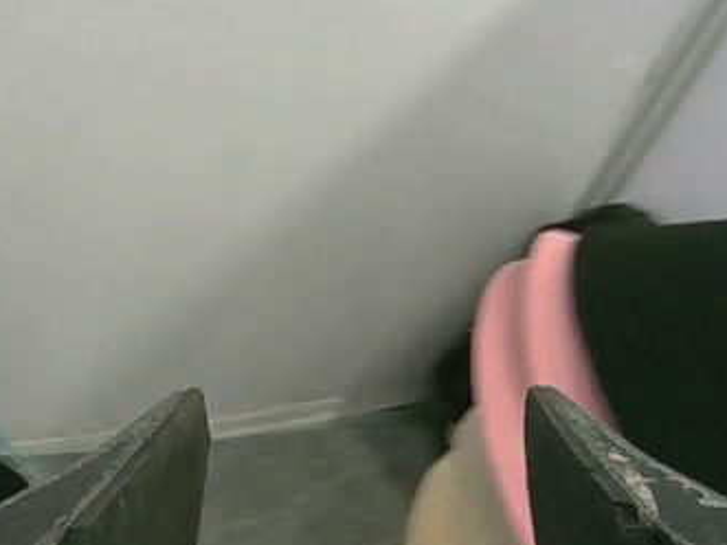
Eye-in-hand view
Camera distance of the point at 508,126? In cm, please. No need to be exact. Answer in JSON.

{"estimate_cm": 79}

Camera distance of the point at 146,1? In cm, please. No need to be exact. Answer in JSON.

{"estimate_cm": 52}

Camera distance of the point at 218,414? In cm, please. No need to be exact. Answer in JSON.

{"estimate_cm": 80}

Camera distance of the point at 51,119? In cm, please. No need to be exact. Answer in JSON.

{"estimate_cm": 53}

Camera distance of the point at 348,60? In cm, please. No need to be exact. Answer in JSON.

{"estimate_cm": 63}

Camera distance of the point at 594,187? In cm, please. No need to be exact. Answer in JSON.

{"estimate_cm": 94}

